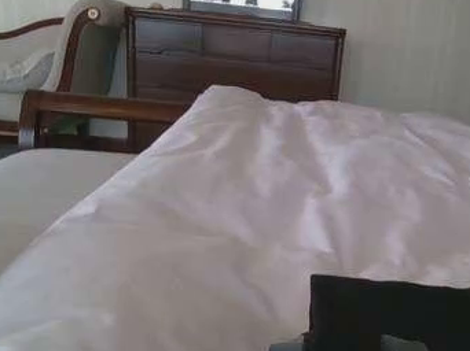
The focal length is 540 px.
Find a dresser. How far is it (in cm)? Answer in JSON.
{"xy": [182, 51], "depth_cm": 286.2}
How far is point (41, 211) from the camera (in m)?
0.998
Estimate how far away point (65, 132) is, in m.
3.287
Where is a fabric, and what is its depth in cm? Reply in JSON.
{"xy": [19, 76], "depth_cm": 265.2}
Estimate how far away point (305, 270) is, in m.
0.437
